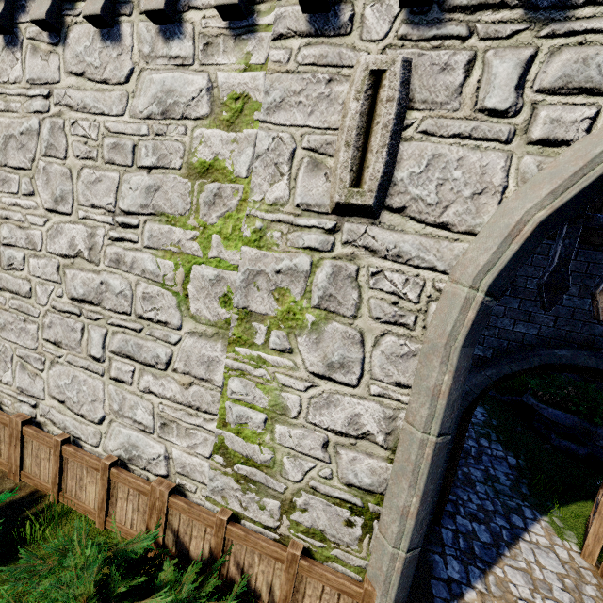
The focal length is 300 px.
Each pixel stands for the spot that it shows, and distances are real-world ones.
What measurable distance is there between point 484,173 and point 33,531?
7.17m

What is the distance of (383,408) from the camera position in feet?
11.0

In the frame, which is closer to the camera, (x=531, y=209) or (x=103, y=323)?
(x=531, y=209)

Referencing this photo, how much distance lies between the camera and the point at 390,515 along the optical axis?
3266 mm

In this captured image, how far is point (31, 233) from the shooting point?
4859 millimetres

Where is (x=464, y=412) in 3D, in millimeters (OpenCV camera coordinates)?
(2961, 2017, 5492)

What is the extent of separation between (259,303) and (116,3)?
440 centimetres

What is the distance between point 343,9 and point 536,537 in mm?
9227

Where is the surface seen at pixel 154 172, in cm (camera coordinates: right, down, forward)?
(-197, -172, 403)

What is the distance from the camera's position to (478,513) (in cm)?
635

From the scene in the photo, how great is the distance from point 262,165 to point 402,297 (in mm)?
2194

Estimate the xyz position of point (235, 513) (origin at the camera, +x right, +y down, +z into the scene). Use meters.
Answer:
(-0.90, 2.87, 4.09)

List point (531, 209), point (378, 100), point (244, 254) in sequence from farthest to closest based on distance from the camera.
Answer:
point (244, 254) → point (378, 100) → point (531, 209)

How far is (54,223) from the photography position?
15.4 feet

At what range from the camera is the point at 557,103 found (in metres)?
2.63

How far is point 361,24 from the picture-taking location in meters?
3.05

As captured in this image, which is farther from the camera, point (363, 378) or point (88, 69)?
point (88, 69)

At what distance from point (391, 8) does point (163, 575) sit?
6466 mm

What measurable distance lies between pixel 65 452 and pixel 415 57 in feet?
23.1

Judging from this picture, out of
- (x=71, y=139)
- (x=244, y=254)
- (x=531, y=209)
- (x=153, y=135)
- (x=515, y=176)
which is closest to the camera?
(x=531, y=209)

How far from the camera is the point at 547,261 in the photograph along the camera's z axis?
4848mm

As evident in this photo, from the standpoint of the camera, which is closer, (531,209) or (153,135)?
(531,209)

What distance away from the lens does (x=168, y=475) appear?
175 inches
